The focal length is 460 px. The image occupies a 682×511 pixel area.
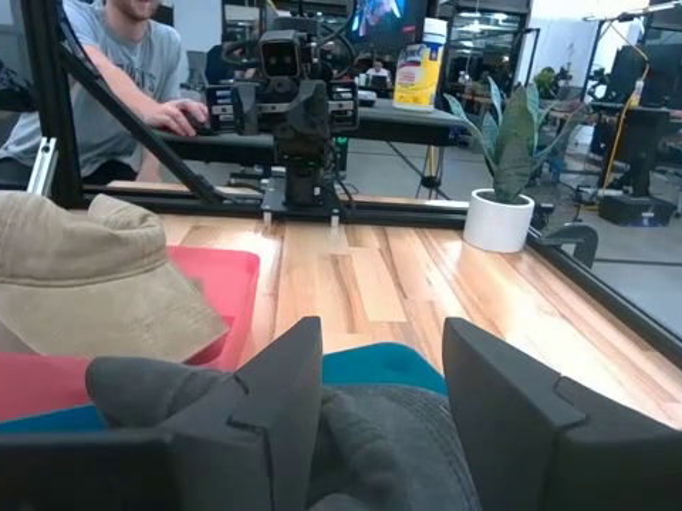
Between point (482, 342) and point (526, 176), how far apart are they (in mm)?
624

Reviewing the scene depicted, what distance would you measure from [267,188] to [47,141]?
0.332 m

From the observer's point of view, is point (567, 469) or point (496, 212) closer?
point (567, 469)

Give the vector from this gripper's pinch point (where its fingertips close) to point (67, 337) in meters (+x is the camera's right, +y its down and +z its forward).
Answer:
(-0.183, 0.032, 0.180)

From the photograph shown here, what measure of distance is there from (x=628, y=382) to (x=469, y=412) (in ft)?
1.379

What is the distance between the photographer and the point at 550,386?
0.231 feet

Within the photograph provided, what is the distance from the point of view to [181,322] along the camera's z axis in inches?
13.19

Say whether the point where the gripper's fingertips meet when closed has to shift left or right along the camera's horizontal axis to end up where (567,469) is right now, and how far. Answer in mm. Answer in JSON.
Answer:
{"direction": "right", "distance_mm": 18}

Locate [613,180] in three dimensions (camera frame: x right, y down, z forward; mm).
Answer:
(2161, -591, 3613)

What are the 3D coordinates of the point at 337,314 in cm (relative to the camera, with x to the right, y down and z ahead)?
(-0.3, 6.3, 49.0)

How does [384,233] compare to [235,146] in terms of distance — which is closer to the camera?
[384,233]

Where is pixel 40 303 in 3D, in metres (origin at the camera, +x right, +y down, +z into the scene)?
(-0.192, 0.031, 0.293)

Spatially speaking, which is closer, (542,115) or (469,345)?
(469,345)

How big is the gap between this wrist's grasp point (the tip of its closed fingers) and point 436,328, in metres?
0.386

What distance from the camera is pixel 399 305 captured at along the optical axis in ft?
1.702

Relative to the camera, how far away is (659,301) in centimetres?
235.0

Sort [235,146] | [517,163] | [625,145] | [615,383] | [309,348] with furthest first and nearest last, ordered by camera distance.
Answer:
1. [625,145]
2. [235,146]
3. [517,163]
4. [615,383]
5. [309,348]

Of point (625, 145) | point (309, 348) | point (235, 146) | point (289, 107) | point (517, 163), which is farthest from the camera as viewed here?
point (625, 145)

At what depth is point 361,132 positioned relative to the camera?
105.4 cm

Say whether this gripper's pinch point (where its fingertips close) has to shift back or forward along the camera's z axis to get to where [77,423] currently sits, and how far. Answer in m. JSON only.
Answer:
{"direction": "forward", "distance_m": 0.133}

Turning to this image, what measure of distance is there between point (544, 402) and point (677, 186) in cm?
441.9

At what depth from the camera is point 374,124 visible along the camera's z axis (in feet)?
3.428

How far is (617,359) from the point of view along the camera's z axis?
45.4cm

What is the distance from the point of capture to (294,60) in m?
0.542

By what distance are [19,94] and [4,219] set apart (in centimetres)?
60.0

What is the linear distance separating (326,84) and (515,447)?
21.00 inches

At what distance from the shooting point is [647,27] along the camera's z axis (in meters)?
3.575
